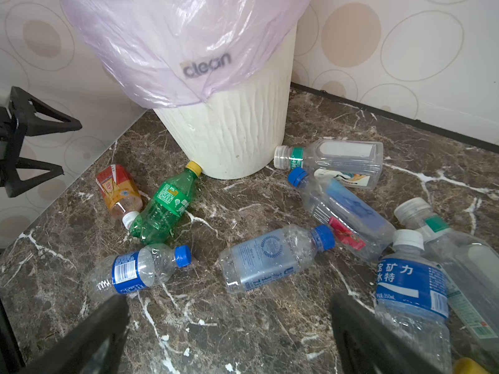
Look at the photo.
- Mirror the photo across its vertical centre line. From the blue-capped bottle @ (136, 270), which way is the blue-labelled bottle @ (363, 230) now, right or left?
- left
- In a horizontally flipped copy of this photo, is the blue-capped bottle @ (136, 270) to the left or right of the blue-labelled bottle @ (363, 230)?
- right
